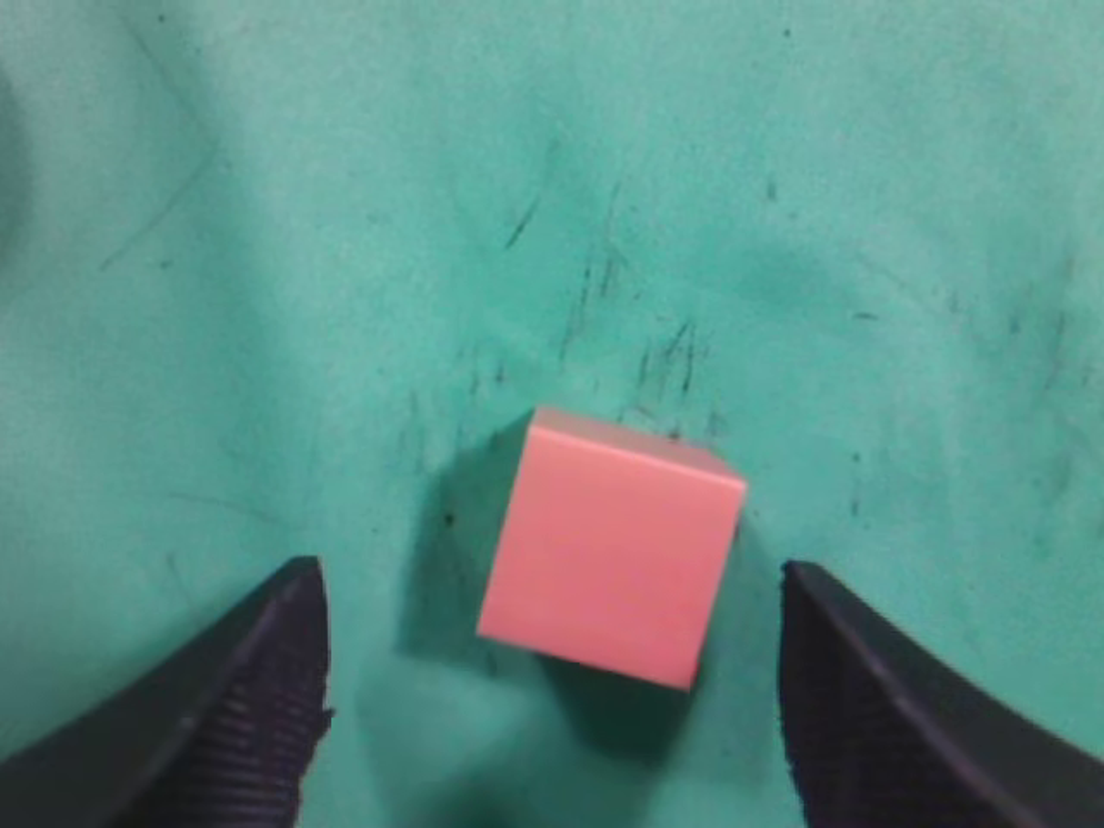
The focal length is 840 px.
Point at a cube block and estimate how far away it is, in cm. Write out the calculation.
Pixel: (611, 547)
Opposite edges: (503, 520), (722, 577)
Size in the image = √((722 - 503)² + (577 - 520)²) = 226 px
True size ≈ 3.2 cm
Distance from the camera = focal length × true size / size in the image = 840 × 3.2 / 226 = 11.9 cm
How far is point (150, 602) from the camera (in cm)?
15.0
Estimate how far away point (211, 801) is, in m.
0.064
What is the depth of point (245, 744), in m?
0.073
